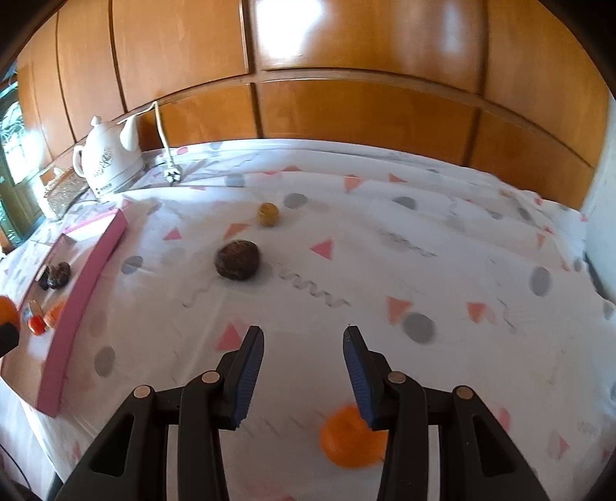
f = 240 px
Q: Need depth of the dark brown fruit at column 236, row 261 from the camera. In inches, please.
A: ~8.0 inches
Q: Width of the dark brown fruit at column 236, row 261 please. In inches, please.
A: ~1.7 inches
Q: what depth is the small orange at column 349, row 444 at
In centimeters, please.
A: ~9.6 centimeters
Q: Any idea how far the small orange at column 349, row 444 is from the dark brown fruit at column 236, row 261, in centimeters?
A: ~16.7 centimeters
